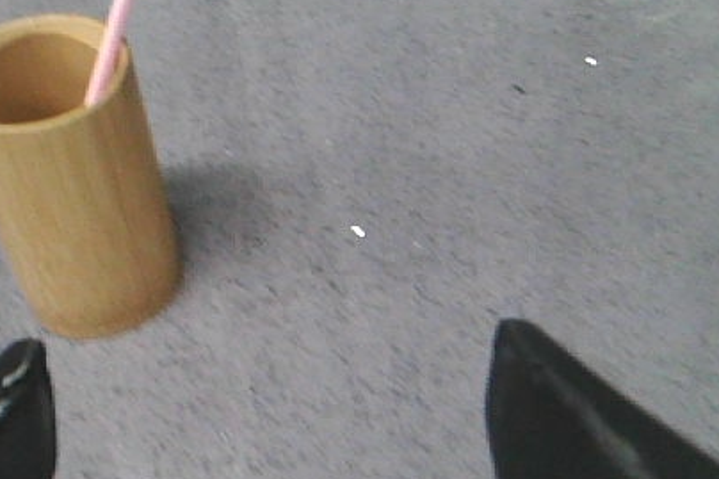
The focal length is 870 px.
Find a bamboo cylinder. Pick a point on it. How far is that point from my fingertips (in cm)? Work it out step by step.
Where the fingertips would meet: at (285, 396), depth ≈ 11.7 cm
Bamboo cylinder: at (68, 180), depth ≈ 34.8 cm
Ahead = object depth − fingertip depth = 34.8 − 11.7 = 23.1 cm
Right of the fingertips ≈ -8.0 cm
Down from the fingertips ≈ -2.2 cm
Total distance = √(ahead² + right² + down²) = √(23.1² + (-8.0)² + (-2.2)²) = 24.5 cm
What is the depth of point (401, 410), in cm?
37.3
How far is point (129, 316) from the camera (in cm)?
40.9
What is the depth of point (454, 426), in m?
0.365
